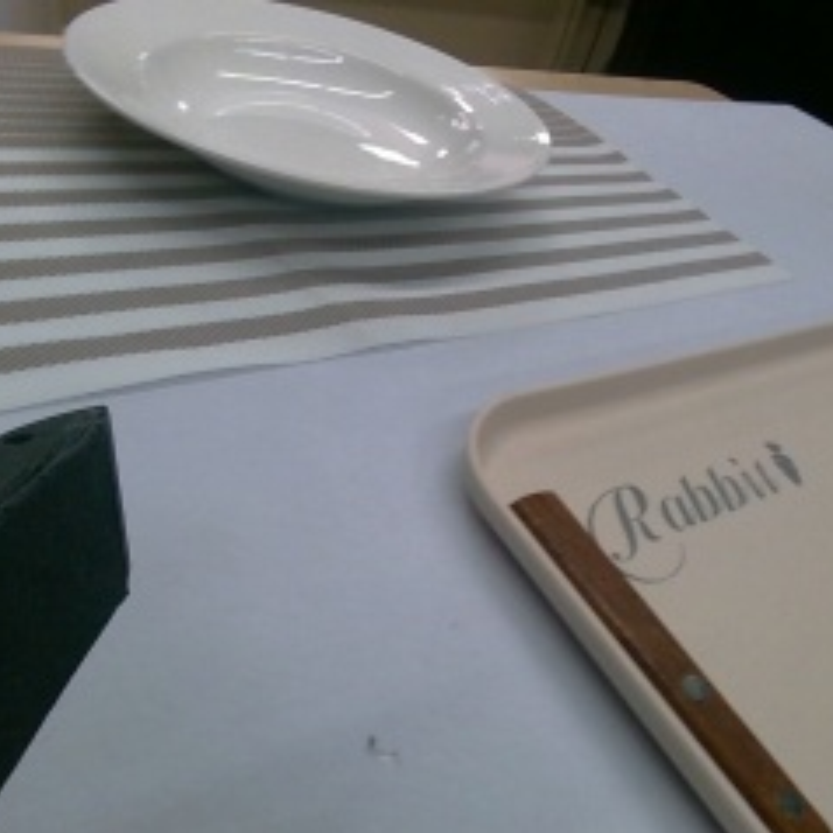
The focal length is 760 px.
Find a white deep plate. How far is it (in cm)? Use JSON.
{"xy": [316, 103], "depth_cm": 38.2}
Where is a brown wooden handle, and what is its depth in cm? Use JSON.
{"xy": [740, 754], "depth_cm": 15.8}
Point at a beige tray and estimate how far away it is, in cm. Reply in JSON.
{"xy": [754, 425], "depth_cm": 27.1}
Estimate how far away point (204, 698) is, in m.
0.153
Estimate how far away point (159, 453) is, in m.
0.198
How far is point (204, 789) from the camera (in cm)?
14.0
